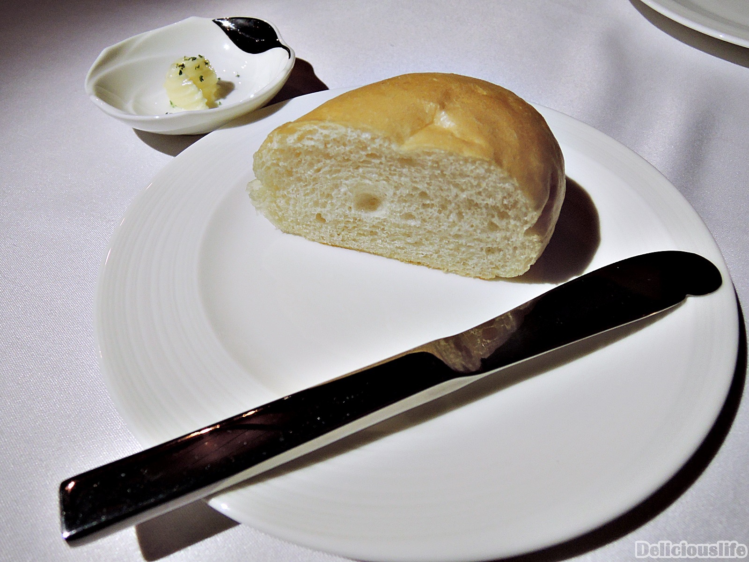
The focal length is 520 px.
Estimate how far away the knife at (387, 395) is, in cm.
12.7
